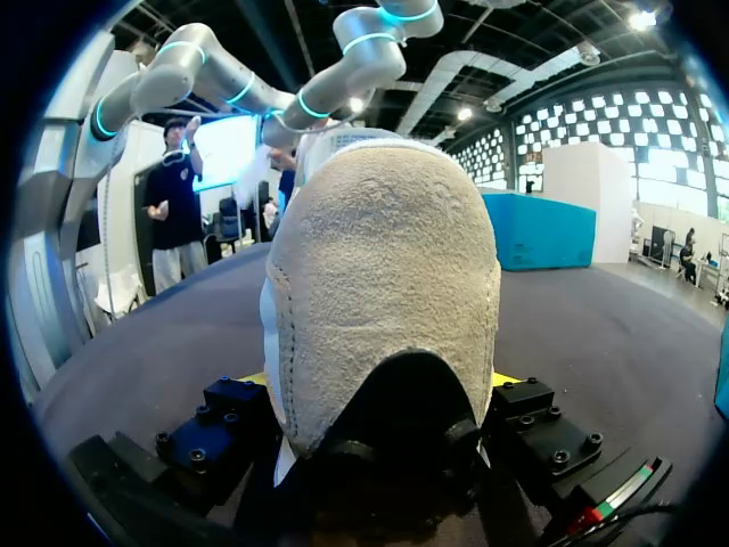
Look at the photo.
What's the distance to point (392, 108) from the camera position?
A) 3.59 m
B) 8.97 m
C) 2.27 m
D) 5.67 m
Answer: D) 5.67 m
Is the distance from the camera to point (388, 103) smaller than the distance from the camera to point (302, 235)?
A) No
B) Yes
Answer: A) No
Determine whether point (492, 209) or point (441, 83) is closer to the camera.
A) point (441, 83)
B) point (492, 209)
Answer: B) point (492, 209)
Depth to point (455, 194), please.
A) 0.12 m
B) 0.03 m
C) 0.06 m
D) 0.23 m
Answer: C) 0.06 m
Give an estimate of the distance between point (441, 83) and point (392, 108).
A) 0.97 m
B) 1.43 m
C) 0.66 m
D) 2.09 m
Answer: D) 2.09 m
